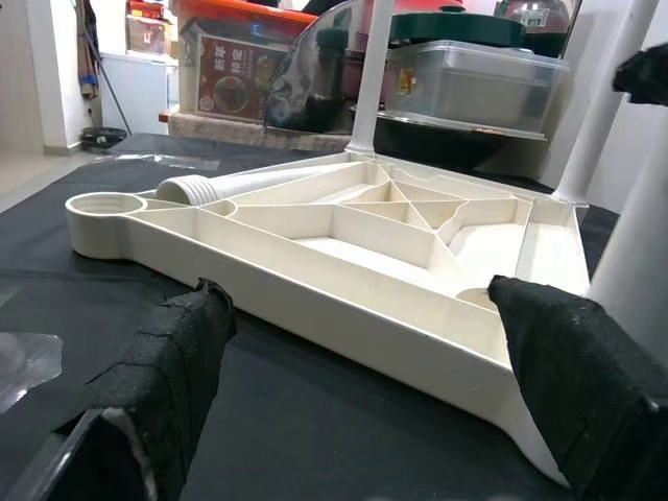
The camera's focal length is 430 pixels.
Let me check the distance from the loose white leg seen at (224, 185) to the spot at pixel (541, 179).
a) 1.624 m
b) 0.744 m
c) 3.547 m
b
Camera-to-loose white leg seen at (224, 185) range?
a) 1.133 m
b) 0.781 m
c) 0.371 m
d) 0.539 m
c
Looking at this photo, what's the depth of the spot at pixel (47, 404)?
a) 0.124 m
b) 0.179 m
b
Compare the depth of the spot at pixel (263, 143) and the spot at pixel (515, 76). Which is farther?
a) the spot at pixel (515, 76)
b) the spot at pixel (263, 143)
b
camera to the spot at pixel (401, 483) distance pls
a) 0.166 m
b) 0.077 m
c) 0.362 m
a
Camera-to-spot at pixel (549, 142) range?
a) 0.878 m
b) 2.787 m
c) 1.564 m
a
